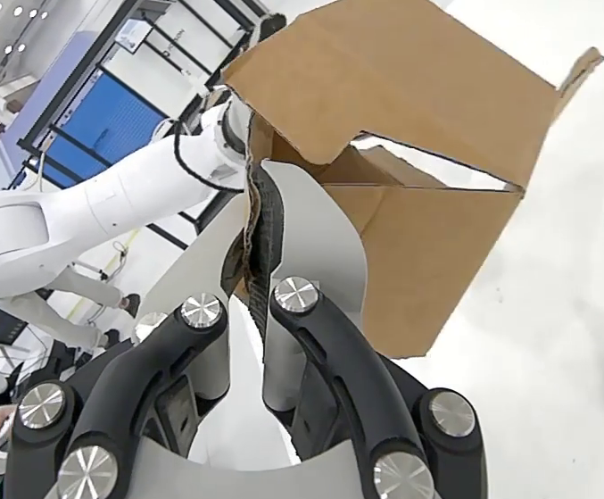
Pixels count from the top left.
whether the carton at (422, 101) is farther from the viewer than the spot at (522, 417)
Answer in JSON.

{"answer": false}

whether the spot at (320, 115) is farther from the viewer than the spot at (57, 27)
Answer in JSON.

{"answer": false}

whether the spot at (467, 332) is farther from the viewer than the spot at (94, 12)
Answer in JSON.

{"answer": false}

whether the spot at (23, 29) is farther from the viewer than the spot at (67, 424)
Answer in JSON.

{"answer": true}

